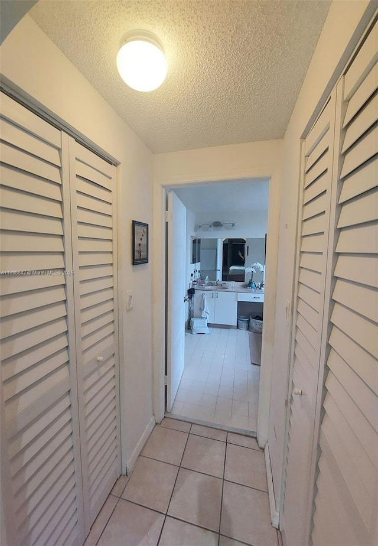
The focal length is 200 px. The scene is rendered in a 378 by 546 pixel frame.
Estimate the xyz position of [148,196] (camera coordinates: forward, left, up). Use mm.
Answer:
(1586, 314, 594)

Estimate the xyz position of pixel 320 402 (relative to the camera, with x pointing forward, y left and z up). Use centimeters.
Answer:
(68, -44, -43)

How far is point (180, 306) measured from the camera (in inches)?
92.3

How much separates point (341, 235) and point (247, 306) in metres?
3.85

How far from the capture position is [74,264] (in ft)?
3.05

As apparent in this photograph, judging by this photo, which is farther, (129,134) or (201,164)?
(201,164)

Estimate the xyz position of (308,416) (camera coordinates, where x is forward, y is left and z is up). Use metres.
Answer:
(0.78, -0.46, -0.55)

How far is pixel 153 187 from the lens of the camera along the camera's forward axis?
1661mm

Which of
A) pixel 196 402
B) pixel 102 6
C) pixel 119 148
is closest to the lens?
pixel 102 6

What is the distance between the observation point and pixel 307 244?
35.6 inches

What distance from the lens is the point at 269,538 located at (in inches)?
43.6

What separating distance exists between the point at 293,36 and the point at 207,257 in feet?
12.7

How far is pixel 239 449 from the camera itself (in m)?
1.61

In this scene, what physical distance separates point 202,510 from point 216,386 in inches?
45.3

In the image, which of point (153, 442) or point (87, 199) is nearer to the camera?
point (87, 199)

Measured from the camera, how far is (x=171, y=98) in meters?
1.05

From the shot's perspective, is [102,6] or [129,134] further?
[129,134]

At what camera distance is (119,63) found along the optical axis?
75 cm

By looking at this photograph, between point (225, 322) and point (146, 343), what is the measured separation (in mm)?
2602

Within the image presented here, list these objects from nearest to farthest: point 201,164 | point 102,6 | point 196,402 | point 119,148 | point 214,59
1. point 102,6
2. point 214,59
3. point 119,148
4. point 201,164
5. point 196,402

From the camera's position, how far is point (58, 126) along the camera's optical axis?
84cm

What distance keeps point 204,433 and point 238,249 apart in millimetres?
3337

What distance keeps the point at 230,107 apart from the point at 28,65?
901 mm
